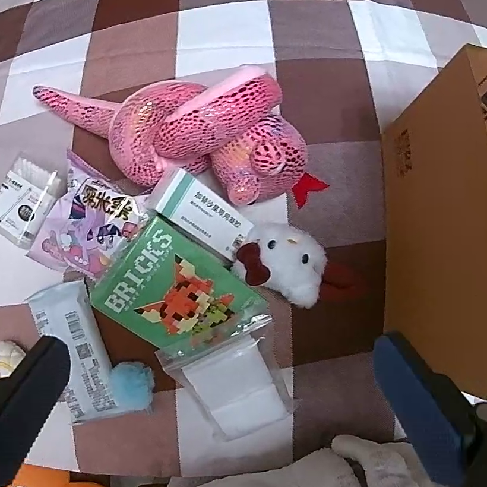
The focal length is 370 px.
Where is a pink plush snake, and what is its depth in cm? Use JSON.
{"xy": [196, 130], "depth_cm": 25.4}
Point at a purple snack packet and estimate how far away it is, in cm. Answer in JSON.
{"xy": [89, 219], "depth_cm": 29.3}
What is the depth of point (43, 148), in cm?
34.8
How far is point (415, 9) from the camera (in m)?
0.383
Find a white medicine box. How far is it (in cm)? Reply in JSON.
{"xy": [205, 213], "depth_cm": 28.8}
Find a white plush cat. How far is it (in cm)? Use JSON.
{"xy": [288, 261], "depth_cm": 28.4}
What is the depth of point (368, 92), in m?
0.358
